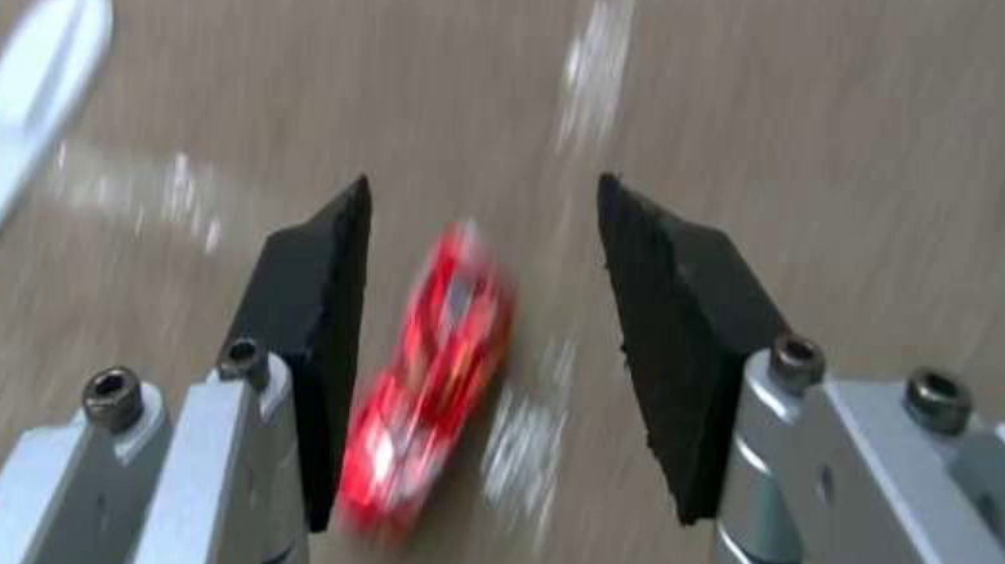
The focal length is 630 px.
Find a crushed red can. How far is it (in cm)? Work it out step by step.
Location: (433, 380)
Edge pixels: (391, 366), (477, 409)
Span in the image = √((477 - 391)² + (409 - 366)²) = 96 px
Physical span ≈ 5.8 cm
Distance from the camera = focal length × physical span / span in the image = 630 × 5.8 / 96 = 38.1 cm
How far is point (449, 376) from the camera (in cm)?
38.4
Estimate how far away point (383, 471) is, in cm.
36.7
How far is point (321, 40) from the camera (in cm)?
56.3
